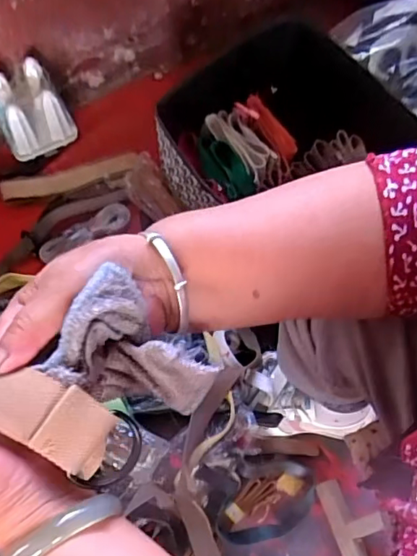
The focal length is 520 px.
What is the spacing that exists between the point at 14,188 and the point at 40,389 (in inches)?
33.23

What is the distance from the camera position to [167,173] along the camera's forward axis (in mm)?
994

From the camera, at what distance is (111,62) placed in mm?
1171

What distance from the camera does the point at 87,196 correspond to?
104.7 cm

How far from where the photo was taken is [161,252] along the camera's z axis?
0.32m

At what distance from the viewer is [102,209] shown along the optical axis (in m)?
1.04

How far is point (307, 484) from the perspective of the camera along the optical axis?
0.76m

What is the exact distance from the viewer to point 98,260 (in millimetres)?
303

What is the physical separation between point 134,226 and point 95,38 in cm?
33.8

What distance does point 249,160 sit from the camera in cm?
99.6

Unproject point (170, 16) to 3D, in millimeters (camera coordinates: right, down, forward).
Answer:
(-71, -455, 1162)

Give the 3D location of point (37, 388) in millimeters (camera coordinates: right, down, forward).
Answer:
(-89, 59, 264)

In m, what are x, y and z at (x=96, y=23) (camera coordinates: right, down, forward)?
(-0.199, -0.418, 1.091)

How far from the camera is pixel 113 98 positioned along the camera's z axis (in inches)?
44.76
